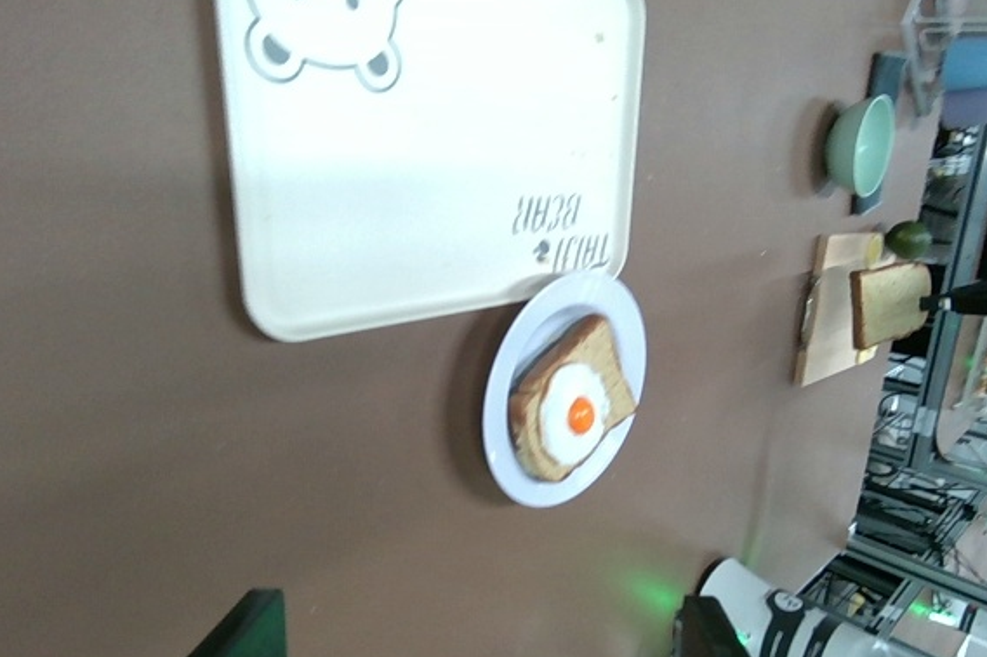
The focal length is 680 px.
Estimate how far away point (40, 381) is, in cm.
34.6
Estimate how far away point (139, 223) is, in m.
0.361
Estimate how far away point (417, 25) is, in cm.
44.9
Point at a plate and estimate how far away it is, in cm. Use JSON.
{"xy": [574, 296], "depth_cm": 58.9}
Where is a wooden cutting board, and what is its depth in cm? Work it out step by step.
Location: (828, 353)
Endpoints: (832, 374), (856, 232)
Apparent span = sqrt((856 - 832)^2 + (374 - 232)^2) = 144 px
True span ≈ 23.7 cm
Distance = focal length * true span / apparent span = 680 * 23.7 / 144 = 111.9 cm
